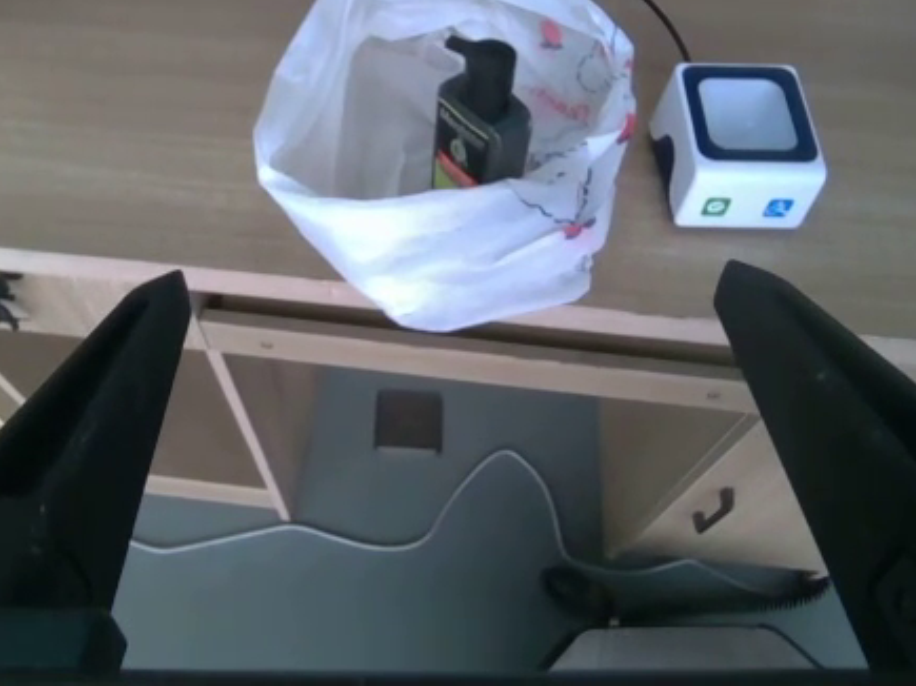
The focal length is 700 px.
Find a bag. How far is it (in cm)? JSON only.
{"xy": [462, 255], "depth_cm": 41.9}
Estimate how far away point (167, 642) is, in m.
1.022
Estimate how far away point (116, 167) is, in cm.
55.1
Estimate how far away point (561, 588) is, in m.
1.034
